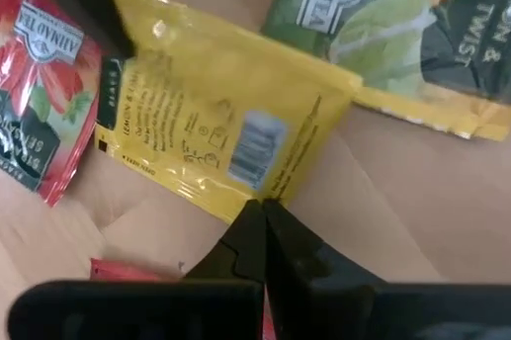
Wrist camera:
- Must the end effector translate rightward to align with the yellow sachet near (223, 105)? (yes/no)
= no
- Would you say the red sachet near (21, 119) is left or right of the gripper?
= left
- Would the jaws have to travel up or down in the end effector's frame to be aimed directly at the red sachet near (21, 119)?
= up
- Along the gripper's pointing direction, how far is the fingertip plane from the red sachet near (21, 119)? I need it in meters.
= 0.011
